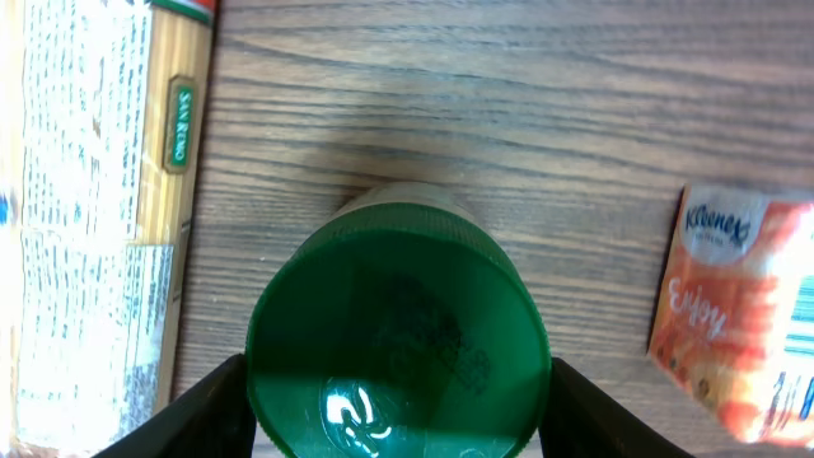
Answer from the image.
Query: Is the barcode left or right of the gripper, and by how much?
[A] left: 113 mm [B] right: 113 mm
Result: [B] right: 113 mm
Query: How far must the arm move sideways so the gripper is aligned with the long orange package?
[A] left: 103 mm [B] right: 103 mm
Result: [B] right: 103 mm
